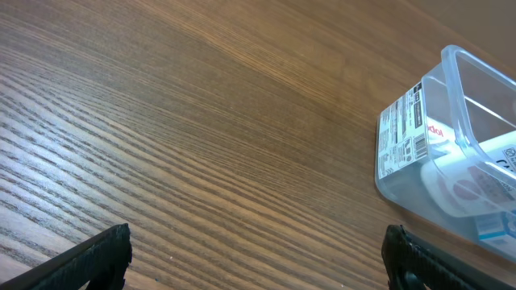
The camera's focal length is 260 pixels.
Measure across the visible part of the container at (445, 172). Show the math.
True size ≈ 17.5 cm
Opposite edges: (445, 47), (445, 228)
Size in pixels = 228 - 47 = 181 px
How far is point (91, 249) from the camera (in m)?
0.073
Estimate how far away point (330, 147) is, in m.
0.261
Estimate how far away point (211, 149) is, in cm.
21.2
